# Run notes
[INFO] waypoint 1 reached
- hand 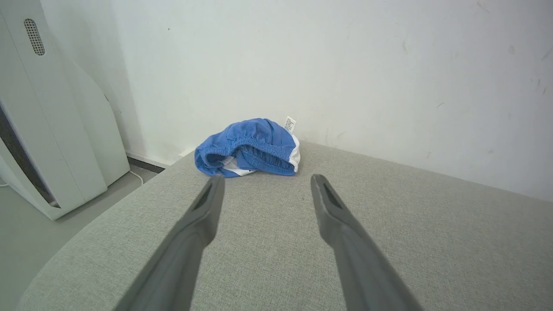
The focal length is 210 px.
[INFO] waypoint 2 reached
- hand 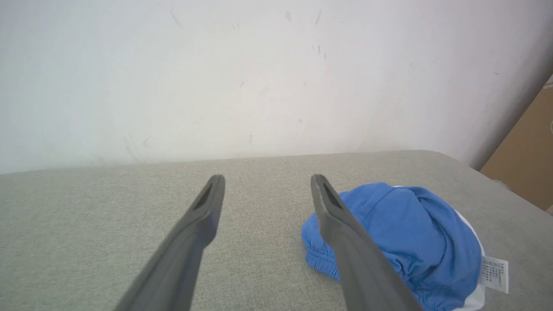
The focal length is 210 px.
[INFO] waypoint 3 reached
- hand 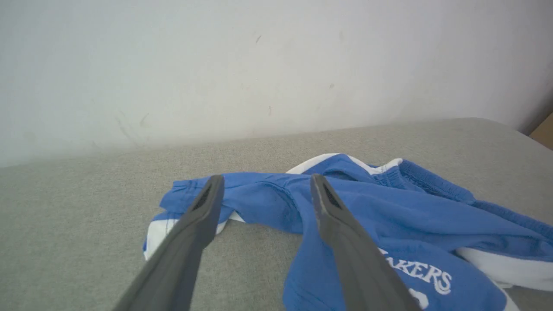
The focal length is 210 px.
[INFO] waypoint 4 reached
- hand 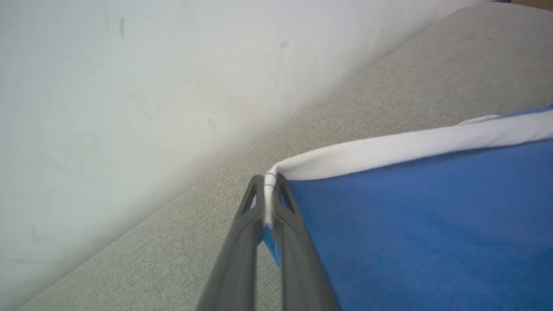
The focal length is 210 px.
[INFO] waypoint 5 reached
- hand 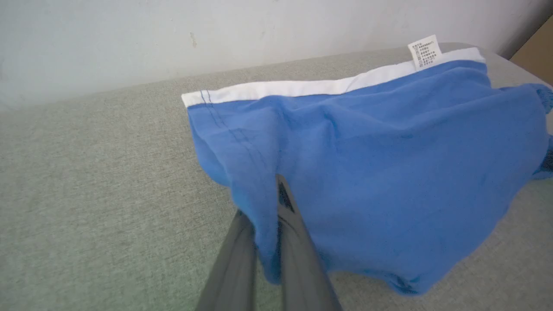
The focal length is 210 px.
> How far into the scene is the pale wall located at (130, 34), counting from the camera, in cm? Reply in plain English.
It's 26.9 cm away.
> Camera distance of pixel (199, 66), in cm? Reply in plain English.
Approximately 33.8 cm.
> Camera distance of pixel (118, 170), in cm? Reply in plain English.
Looks like 14.8 cm.
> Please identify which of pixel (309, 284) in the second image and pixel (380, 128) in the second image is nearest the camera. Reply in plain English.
Going with pixel (309, 284) in the second image.
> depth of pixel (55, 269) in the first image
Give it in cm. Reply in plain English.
That's 21.7 cm.
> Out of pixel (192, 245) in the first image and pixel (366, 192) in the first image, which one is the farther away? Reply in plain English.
pixel (366, 192) in the first image
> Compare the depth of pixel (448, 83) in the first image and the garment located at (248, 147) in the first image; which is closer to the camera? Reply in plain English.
The garment located at (248, 147) in the first image is nearer the lens.
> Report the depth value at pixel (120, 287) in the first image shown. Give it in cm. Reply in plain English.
Estimated at 20.4 cm.
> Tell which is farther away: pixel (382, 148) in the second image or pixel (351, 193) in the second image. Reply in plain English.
The more distant is pixel (382, 148) in the second image.
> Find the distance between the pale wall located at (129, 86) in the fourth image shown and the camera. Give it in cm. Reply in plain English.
Around 19.4 cm.
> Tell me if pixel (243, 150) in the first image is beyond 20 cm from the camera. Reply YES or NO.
YES
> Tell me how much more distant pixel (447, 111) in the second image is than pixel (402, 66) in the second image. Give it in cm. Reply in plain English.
The gap is 14.6 cm.
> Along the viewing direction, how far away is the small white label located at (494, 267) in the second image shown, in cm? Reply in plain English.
About 18.5 cm.
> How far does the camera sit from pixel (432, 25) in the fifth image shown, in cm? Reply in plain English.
Around 46.0 cm.
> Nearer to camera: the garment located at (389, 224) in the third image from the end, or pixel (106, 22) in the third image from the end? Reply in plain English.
Looks like the garment located at (389, 224) in the third image from the end.
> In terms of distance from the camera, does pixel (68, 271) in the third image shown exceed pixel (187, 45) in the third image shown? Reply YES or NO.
NO
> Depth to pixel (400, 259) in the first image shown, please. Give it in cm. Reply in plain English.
Roughly 23.5 cm from the viewpoint.
